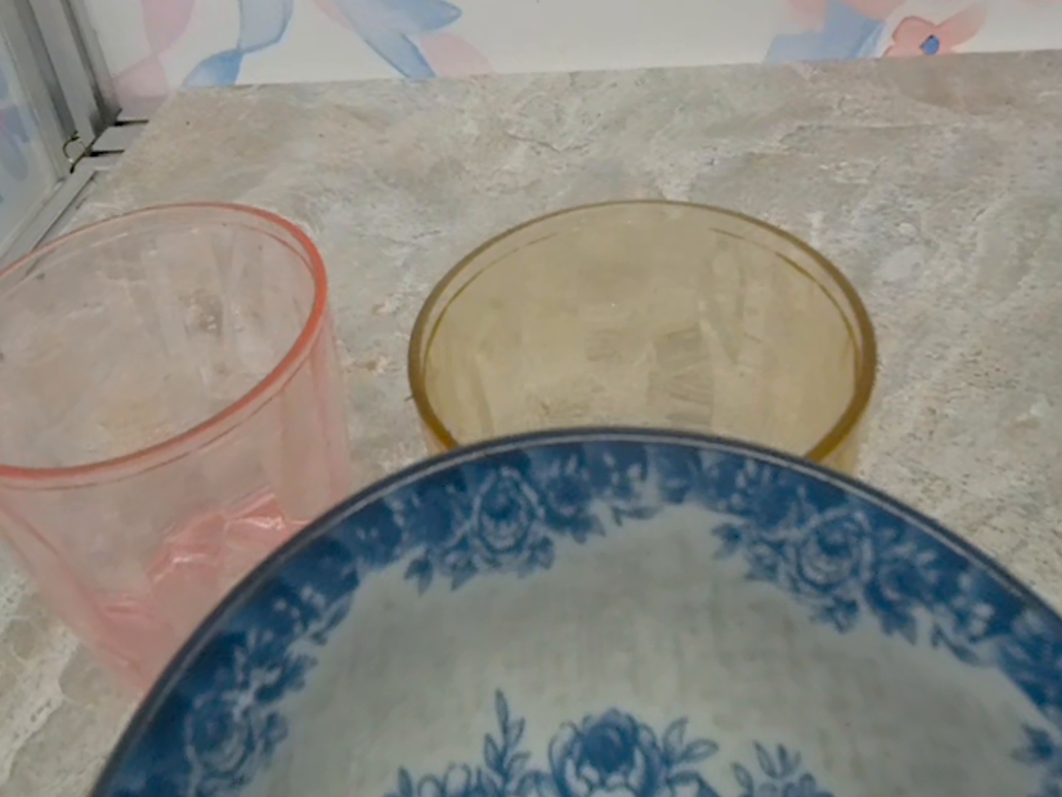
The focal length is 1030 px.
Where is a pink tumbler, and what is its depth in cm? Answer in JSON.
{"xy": [155, 510], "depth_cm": 18.7}
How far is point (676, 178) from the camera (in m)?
0.393
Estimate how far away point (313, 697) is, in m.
0.131
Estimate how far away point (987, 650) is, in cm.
12.0
